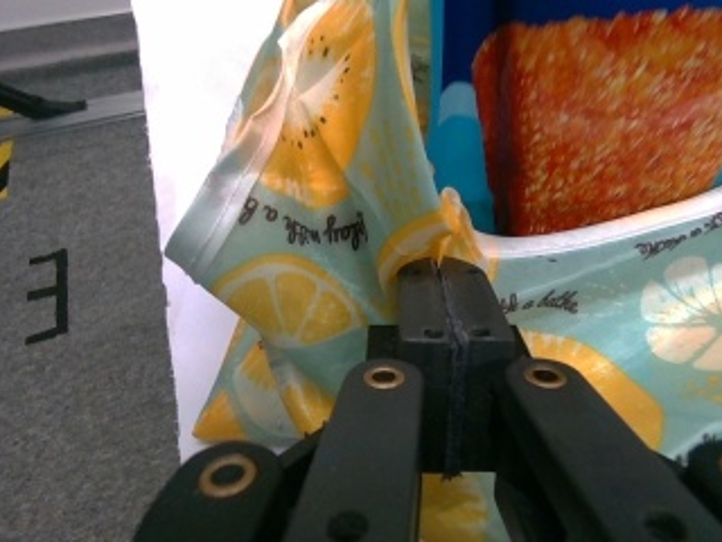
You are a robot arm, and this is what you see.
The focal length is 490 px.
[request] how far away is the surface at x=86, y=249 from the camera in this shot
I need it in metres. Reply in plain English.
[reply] About 0.980 m from the camera.
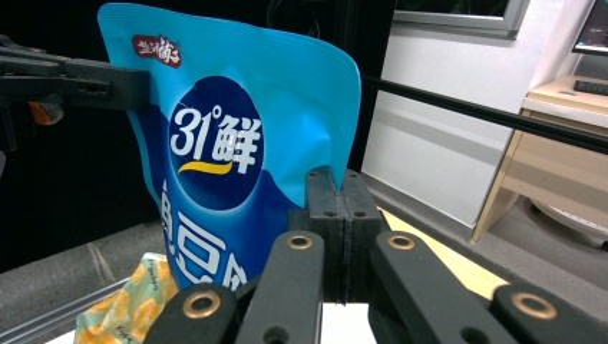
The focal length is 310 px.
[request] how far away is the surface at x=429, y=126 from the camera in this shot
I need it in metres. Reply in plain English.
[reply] About 1.502 m from the camera.
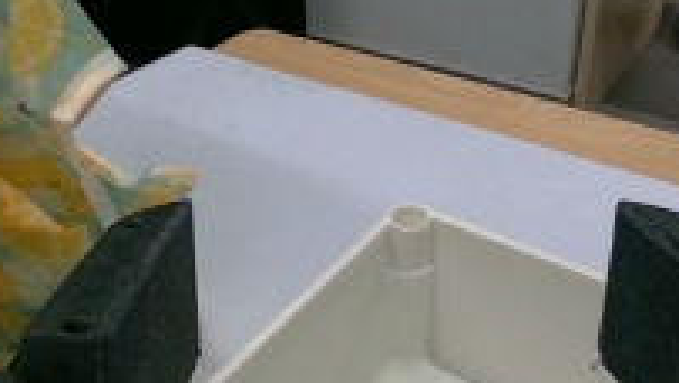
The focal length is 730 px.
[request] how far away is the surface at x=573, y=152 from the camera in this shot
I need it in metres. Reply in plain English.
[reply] About 0.521 m from the camera.
